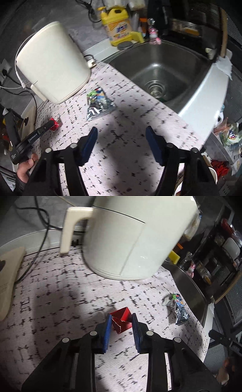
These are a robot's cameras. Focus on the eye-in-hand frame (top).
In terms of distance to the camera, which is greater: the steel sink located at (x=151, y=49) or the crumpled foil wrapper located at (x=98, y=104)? The steel sink
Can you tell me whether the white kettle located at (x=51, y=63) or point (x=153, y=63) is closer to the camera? The white kettle located at (x=51, y=63)
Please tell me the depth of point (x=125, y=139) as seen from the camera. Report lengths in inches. 6.9 inches
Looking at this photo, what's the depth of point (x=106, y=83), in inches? 10.8 inches
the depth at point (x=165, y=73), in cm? 44.2 centimeters
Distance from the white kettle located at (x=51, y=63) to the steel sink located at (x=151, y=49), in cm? 44.2 centimeters
